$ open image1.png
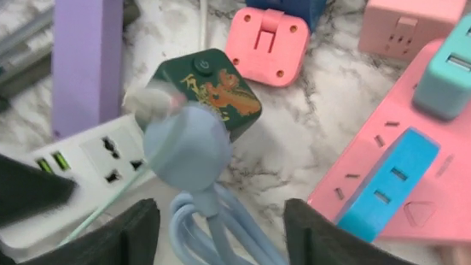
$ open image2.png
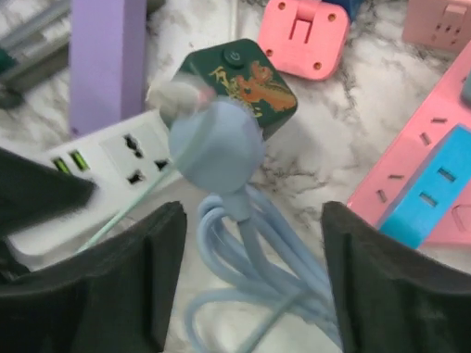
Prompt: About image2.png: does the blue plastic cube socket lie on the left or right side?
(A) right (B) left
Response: (A)

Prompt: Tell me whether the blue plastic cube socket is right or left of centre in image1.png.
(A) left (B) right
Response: (B)

